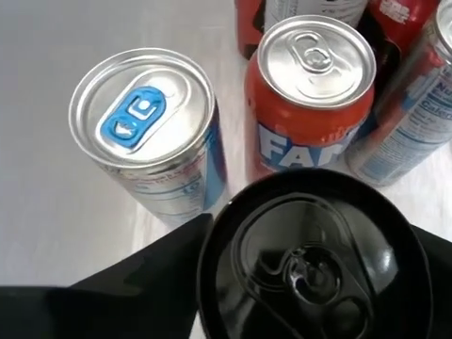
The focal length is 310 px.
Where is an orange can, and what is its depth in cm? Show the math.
Location: (312, 66)
Edges: (246, 98), (373, 94)
Apparent span = √((373 - 246)² + (98 - 94)²) = 127 px
Physical span ≈ 5.9 cm
Distance = focal length · physical span / apparent span = 310 · 5.9 / 127 = 14.4 cm
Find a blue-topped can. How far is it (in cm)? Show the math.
Location: (144, 111)
Edges: (117, 180), (208, 81)
Apparent span = √((208 - 117)² + (180 - 81)²) = 134 px
Physical span ≈ 5.0 cm
Distance = focal length · physical span / apparent span = 310 · 5.0 / 134 = 11.6 cm
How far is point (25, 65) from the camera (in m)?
0.275
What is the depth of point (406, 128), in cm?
18.0
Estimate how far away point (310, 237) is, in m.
0.076
